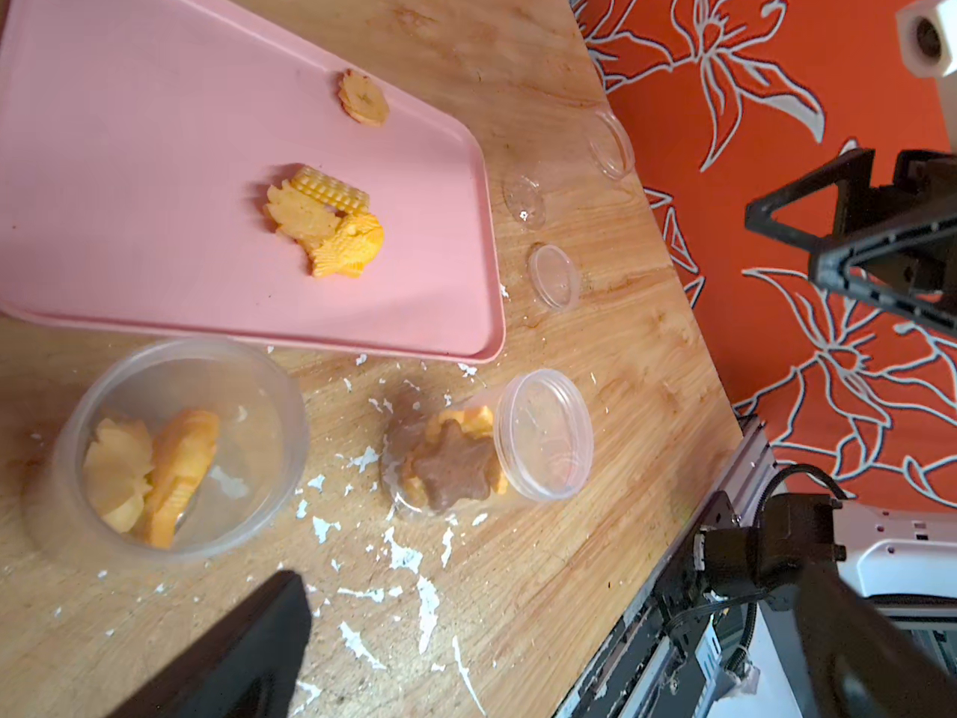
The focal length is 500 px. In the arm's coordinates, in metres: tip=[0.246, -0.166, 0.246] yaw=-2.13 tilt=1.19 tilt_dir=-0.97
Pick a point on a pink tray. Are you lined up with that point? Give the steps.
Pink tray: at (157, 104)
Going straight down, the gripper lands at: (197, 620)
Gap right in the image ≈ -0.100 m
Gap up in the image ≈ 0.243 m
Image right, in the arm's axes = (cos(yaw), sin(yaw)) = (cos(-2.13), sin(-2.13)) = (-0.531, -0.848)
Image up, in the arm's axes = (-sin(yaw), cos(yaw)) = (0.848, -0.531)
Move = gap right × image right + gap up × image up = -0.100 × (-0.531, -0.848) + 0.243 × (0.848, -0.531) = (0.259, -0.044) m
New position = tip + move = (0.246, -0.166) + (0.259, -0.044) = (0.505, -0.210) m
Distance to move = √(0.259² + (-0.044)²) = 0.263 m
Lined up (within 0.02 m)? 0.263 ≥ 0.02, so no
